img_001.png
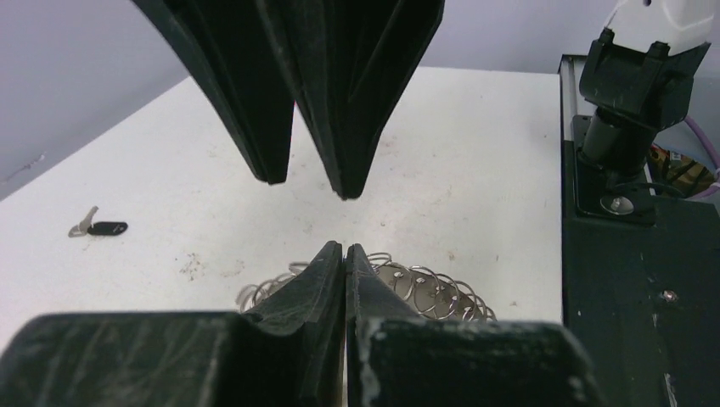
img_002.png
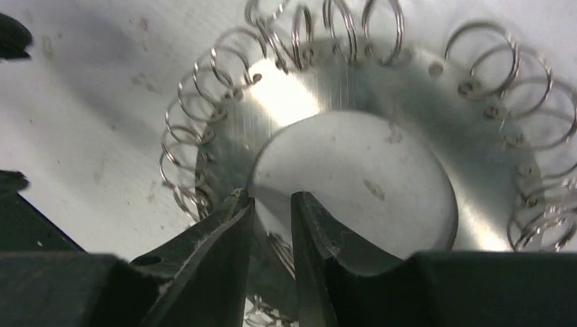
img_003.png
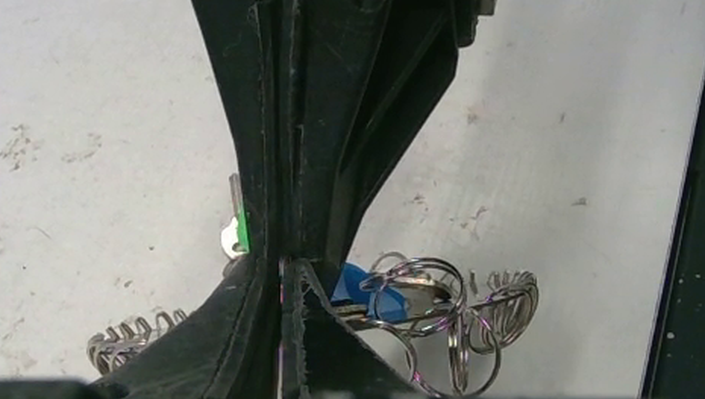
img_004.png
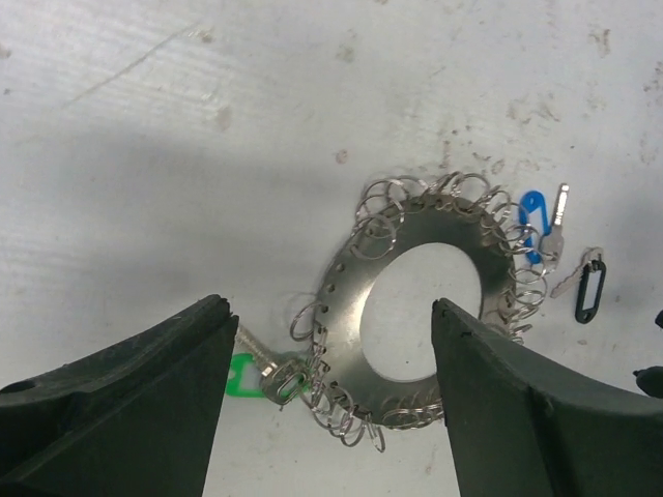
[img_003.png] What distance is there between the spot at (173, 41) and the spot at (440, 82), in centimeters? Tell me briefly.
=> It comes to 28.2 cm.
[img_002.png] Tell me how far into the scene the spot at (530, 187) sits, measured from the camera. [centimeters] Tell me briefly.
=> Estimated at 12.2 cm.
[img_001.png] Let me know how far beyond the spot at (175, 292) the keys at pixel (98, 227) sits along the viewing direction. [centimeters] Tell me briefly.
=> Something like 7.7 cm.
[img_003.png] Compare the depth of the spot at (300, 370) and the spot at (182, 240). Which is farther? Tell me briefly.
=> The spot at (182, 240), it's more distant.
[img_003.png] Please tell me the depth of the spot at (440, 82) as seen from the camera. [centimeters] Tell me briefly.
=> Somewhere near 17.7 cm.
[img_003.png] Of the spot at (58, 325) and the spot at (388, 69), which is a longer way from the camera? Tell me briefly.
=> I'd go with the spot at (58, 325).
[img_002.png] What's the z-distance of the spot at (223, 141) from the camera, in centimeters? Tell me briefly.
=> 15.4 cm from the camera.
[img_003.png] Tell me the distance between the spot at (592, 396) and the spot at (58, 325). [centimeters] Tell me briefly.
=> They're about 23.6 cm apart.
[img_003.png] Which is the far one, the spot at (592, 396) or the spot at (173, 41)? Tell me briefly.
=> The spot at (173, 41).
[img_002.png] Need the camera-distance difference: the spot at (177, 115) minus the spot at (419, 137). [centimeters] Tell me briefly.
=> That's about 2.9 cm.
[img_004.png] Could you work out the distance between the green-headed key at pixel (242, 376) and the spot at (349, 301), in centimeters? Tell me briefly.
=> About 6.6 cm.
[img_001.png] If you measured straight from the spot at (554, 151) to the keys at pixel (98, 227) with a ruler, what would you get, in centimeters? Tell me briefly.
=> approx 56.9 cm
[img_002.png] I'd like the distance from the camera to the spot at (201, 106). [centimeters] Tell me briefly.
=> Maybe 15.2 cm.
